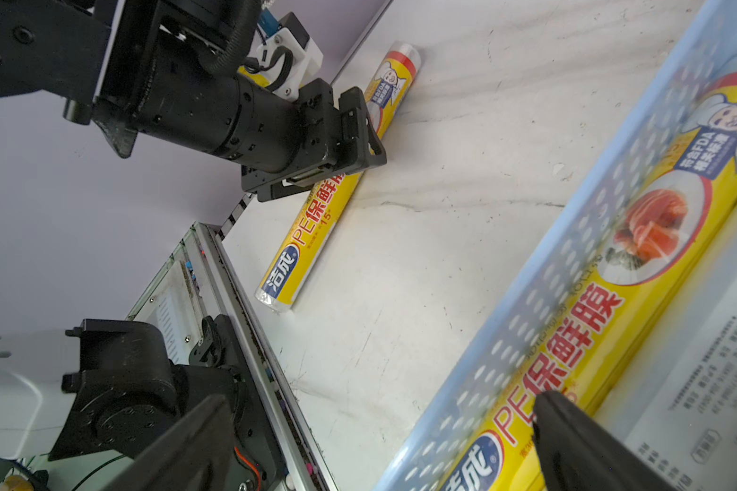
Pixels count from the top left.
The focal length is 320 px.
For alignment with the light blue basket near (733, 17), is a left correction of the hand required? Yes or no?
no
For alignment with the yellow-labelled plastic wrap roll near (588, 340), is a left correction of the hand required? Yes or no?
no
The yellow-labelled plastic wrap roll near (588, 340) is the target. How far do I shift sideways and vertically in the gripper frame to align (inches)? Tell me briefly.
It's 4.2 in right and 1.3 in down.
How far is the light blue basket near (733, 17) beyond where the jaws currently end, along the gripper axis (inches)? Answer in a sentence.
Looking down the gripper's axis, the fingertips are behind the light blue basket near (733, 17) by 5.2 in.
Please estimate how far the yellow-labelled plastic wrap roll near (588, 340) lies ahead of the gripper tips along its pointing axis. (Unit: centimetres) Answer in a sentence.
Depth-wise, along the approach, the yellow-labelled plastic wrap roll near (588, 340) lies in front of the fingers by 6.1 cm.
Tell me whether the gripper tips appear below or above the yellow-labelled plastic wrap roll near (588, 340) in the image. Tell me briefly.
In the image, the gripper tips are below the yellow-labelled plastic wrap roll near (588, 340).
